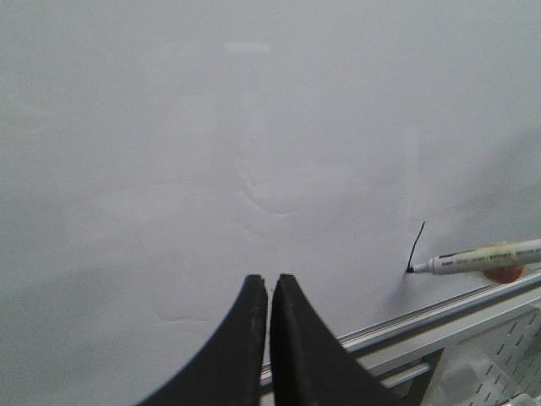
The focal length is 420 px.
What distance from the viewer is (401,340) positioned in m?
0.42

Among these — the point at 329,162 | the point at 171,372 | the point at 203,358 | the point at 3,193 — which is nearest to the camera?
the point at 203,358

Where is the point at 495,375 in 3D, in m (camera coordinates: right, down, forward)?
(0.324, 0.272, 0.607)

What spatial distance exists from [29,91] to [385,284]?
0.931 ft

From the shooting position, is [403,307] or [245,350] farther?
[403,307]

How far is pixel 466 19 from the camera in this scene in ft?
0.79

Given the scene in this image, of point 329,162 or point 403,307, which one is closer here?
point 329,162

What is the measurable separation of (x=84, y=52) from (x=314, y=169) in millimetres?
134

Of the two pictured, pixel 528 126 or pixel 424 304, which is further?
pixel 424 304

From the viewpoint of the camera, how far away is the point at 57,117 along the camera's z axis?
17.2cm

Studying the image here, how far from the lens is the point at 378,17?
0.701 feet

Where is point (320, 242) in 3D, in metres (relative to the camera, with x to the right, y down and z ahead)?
(0.033, 0.038, 0.280)

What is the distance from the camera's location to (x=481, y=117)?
0.945 feet

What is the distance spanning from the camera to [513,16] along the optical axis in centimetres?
25.5

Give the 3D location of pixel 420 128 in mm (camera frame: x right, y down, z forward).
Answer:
(95, -37, 267)

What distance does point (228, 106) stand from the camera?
20.2 centimetres

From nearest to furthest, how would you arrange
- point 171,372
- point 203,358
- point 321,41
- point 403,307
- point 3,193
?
1. point 203,358
2. point 3,193
3. point 321,41
4. point 171,372
5. point 403,307

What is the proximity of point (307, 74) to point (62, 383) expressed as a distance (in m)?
0.22

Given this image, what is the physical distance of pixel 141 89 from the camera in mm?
181

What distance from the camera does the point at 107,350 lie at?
247 mm

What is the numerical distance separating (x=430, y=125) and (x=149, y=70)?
180 millimetres

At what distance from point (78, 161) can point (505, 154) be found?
29.9cm

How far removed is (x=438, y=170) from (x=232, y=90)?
17.1 cm
